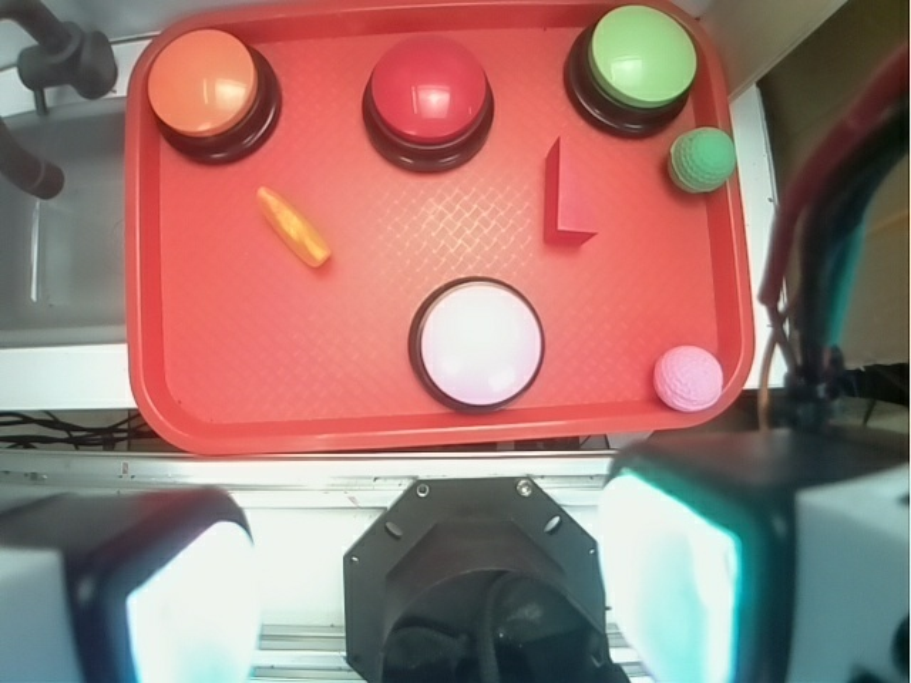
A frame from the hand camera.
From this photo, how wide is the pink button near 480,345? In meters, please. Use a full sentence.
Edge to edge, the pink button near 480,345 spans 0.085 meters.
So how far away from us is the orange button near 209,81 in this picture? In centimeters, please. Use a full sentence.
The range from the camera to the orange button near 209,81 is 29.3 centimeters.
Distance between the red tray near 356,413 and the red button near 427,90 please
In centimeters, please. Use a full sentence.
The segment joining the red tray near 356,413 and the red button near 427,90 has a length of 21.1 centimeters.
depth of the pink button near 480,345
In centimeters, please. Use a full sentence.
In this image, the depth of the pink button near 480,345 is roughly 28.8 centimeters.
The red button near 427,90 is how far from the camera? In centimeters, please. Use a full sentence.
The camera is separated from the red button near 427,90 by 28.9 centimeters.
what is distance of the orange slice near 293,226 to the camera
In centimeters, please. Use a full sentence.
The camera sees the orange slice near 293,226 at a depth of 30.2 centimeters.
